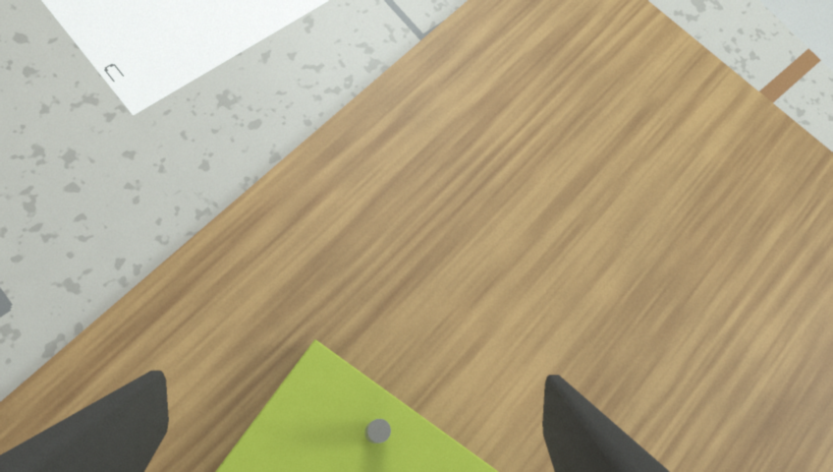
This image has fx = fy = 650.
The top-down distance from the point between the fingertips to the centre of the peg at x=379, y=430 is 1.0 cm.
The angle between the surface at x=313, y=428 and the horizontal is 0°.
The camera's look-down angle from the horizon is 70°.
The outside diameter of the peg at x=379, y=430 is 0.6 cm.
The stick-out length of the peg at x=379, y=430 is 1.2 cm.
